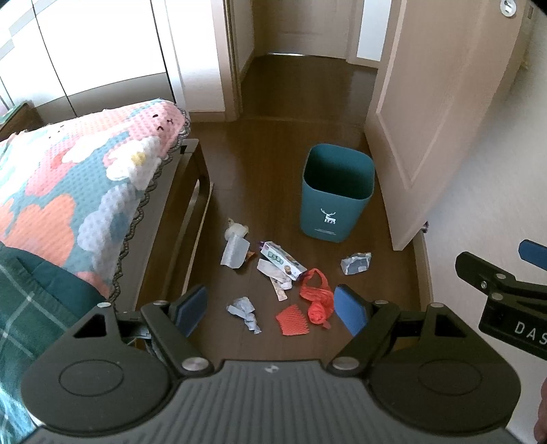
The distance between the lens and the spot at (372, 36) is 162 centimeters.
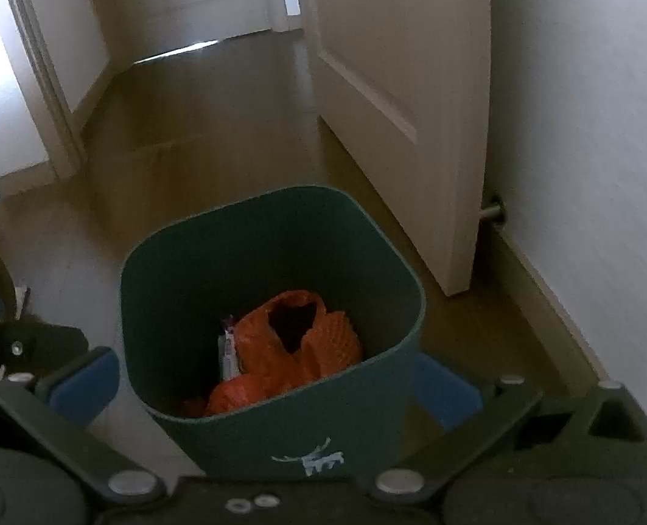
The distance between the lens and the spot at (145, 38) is 185 centimeters.
